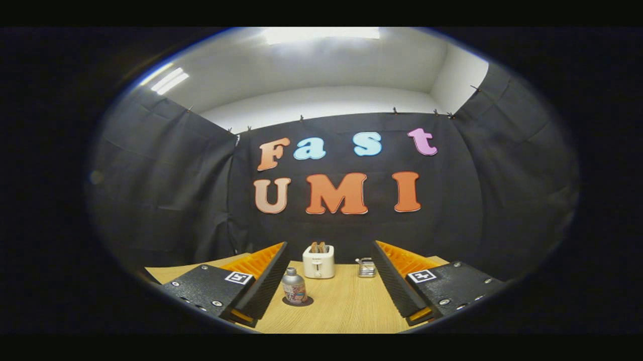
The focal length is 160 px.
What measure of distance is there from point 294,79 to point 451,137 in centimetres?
188.7

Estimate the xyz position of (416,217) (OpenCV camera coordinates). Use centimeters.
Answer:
(52.7, 20.3, 84.7)

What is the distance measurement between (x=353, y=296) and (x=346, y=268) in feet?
0.977

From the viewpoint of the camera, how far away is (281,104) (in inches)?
66.56

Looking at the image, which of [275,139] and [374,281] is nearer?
[374,281]

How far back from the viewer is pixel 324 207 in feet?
3.200

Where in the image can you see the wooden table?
[346, 311]

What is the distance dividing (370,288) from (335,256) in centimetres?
40.2

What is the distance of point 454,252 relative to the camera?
72.7cm

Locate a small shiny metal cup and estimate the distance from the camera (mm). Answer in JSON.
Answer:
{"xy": [366, 267], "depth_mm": 626}

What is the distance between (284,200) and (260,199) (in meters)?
0.190

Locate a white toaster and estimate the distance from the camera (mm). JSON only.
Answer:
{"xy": [318, 261], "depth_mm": 599}

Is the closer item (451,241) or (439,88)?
(451,241)

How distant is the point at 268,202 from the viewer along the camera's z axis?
1.068 metres

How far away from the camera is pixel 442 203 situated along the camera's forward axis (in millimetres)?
824

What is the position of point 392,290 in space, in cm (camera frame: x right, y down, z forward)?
(4.5, 8.1, 8.3)

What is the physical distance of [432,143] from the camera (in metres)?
0.913

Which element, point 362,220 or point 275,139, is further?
point 275,139

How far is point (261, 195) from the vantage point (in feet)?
3.570

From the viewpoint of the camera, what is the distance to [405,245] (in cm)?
82.6

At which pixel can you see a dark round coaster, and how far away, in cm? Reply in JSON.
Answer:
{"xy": [308, 301], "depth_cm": 43.6}
